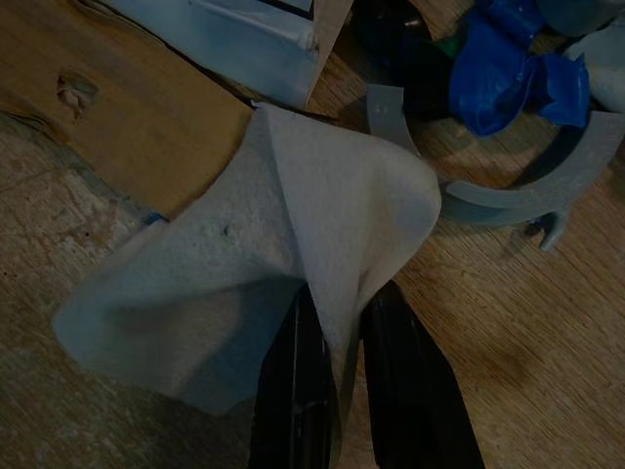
- Report the depth value at the tissue located at (245,294). A rough figure will do. Don't use digits.
- ten centimetres
- distance pixel (549,195) and pixel (39,313)
A rough figure will do. Don't use digits.
- fifteen centimetres
- dist pixel (41,50) to the tissue located at (245,294)? A rough figure will do. Don't use digits.
- nine centimetres
- Depth order question: does pixel (303,249) come after pixel (604,241) going away from the camera?
- no
- Quick check: how far is pixel (562,245) from pixel (303,249)? A rough figure will do. Don't use digits.
- nine centimetres
